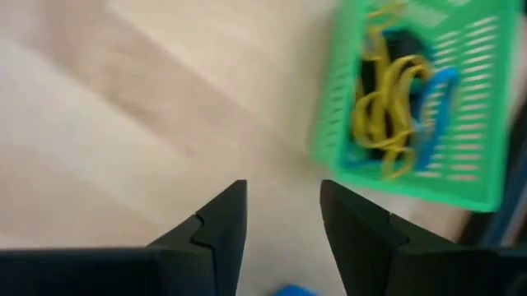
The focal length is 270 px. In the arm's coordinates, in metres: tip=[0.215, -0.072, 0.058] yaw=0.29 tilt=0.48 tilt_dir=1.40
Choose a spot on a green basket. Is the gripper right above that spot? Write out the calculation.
Green basket: pixel (469, 27)
Going straight down, the gripper lands at: (253, 181)
Error right in the picture ≈ 0.155 m
Error up in the picture ≈ 0.112 m
Picture right, in the arm's axes = (cos(yaw), sin(yaw)) = (cos(0.29), sin(0.29)) = (0.958, 0.286)
Picture up, in the arm's axes = (-sin(yaw), cos(yaw)) = (-0.286, 0.958)
Move = error right × picture right + error up × picture up = 0.155 × (0.958, 0.286) + 0.112 × (-0.286, 0.958) = (0.116, 0.152) m
Target = tip + move = (0.215, -0.072) + (0.116, 0.152) = (0.331, 0.080) m
Length of the move = √(0.116² + 0.152²) = 0.191 m
Lined up (within 0.02 m)? 0.191 ≥ 0.02, so no
